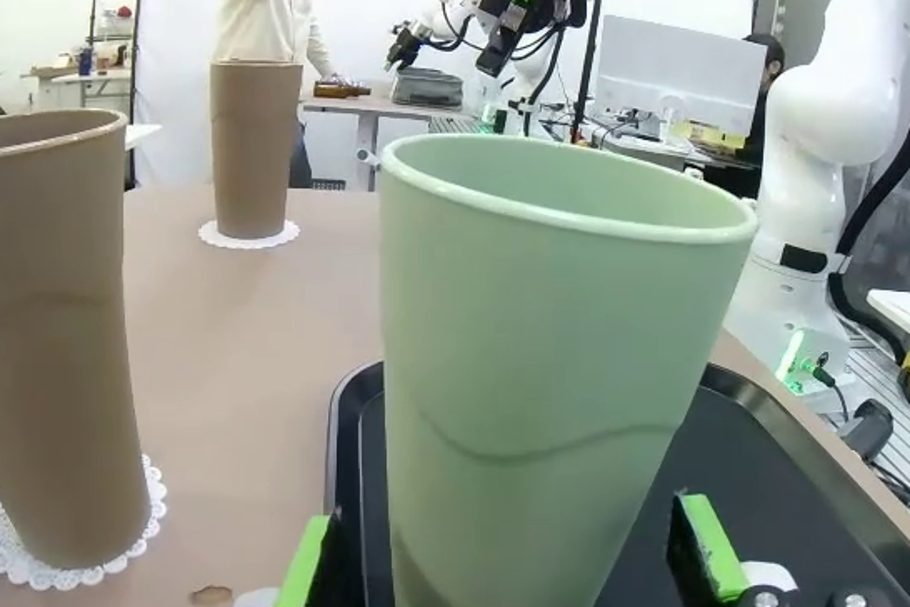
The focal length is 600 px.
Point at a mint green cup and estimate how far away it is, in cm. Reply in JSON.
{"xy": [552, 427], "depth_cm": 11.4}
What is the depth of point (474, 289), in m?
0.105
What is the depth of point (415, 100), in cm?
185.8
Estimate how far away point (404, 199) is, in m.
0.108
